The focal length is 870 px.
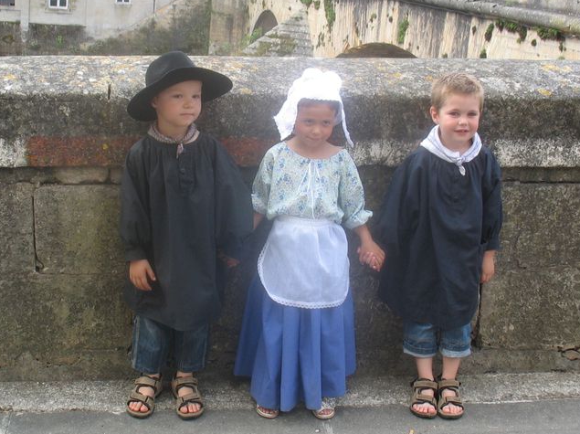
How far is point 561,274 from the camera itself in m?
3.82

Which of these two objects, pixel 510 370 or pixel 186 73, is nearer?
pixel 186 73

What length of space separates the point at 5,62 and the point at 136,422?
151 centimetres

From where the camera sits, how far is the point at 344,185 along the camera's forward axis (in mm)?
3414

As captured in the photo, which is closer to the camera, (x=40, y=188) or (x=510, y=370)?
(x=40, y=188)

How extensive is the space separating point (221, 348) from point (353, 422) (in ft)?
2.14

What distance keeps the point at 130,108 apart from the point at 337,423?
1445 millimetres

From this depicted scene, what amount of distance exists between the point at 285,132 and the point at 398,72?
69cm

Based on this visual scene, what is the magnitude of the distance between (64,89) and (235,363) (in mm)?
1330

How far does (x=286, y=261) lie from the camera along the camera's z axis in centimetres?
334

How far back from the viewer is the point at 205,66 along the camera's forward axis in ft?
11.3

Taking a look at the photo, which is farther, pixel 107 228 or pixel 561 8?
pixel 561 8

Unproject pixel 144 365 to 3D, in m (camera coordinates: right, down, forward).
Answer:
(-0.58, 0.59, 3.41)

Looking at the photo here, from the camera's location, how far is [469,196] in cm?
341

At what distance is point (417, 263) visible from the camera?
350 cm

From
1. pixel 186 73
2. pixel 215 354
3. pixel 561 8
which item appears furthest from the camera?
pixel 561 8

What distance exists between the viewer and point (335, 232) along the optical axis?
135 inches

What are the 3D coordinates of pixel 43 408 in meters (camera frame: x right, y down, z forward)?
(-0.96, 0.75, 3.33)

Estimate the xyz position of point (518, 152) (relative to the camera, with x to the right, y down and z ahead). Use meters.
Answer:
(0.93, -0.27, 3.61)

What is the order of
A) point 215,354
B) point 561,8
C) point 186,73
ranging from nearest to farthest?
point 186,73, point 215,354, point 561,8

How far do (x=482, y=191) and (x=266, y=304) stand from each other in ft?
3.16

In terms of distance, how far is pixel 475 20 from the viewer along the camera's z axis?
51.4ft

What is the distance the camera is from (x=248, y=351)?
11.6 feet
